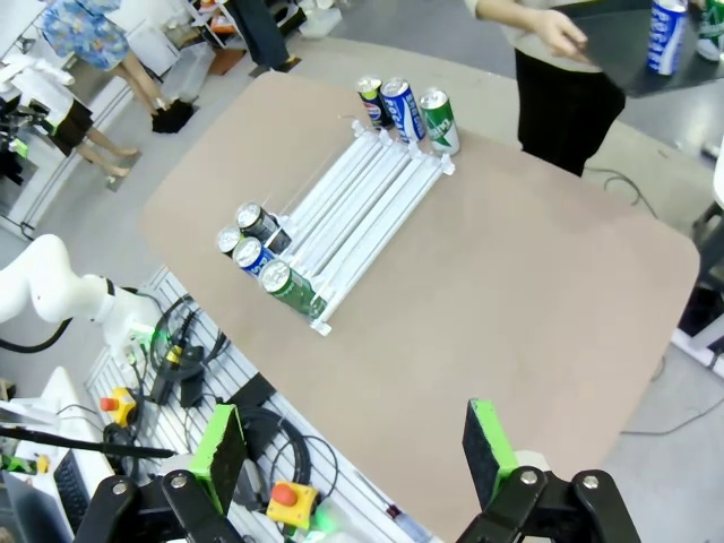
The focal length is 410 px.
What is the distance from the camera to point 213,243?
0.87 metres

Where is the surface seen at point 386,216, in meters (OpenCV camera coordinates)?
(0.041, -0.116, 0.724)

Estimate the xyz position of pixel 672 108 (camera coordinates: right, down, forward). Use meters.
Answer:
(1.554, -0.876, 1.517)

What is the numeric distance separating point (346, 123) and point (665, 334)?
2.450 feet

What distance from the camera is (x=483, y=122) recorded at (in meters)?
1.84

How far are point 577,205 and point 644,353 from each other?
26.4 centimetres

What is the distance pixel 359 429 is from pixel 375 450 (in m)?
0.04

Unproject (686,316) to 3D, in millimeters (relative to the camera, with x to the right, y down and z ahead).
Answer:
(1183, 124, 1179)

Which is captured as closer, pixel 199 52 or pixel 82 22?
pixel 82 22

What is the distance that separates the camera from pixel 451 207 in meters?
0.69

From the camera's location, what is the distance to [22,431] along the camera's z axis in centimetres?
45.2

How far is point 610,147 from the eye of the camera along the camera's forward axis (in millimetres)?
1565

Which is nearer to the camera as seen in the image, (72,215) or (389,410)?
(389,410)

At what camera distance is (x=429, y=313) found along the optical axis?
63.4cm

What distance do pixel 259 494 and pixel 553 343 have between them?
23.96 inches

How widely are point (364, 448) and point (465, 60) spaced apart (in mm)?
2190

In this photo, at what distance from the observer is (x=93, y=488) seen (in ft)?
2.68

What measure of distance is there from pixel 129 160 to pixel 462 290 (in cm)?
334.7

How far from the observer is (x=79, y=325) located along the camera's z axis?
2.45 m

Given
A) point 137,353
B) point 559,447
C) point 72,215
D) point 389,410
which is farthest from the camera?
point 72,215

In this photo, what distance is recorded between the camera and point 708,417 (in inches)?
41.61

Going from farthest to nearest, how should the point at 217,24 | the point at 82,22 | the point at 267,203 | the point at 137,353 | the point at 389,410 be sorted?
the point at 217,24, the point at 82,22, the point at 137,353, the point at 267,203, the point at 389,410

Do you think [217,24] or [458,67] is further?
[217,24]
